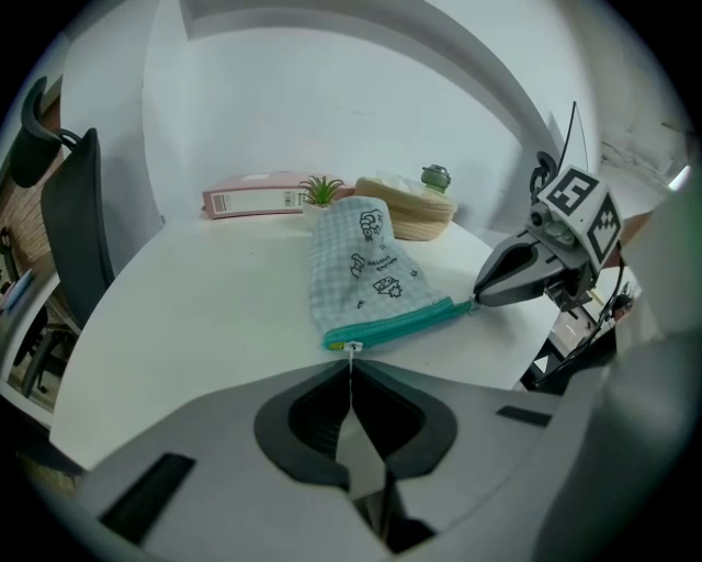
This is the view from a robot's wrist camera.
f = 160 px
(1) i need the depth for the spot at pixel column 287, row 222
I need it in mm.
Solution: 292 mm
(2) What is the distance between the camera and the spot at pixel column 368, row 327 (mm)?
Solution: 116 mm
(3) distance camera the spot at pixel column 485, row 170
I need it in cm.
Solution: 65.7 cm
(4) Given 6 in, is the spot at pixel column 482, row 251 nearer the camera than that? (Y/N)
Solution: N
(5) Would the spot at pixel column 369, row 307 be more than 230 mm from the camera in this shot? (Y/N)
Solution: N
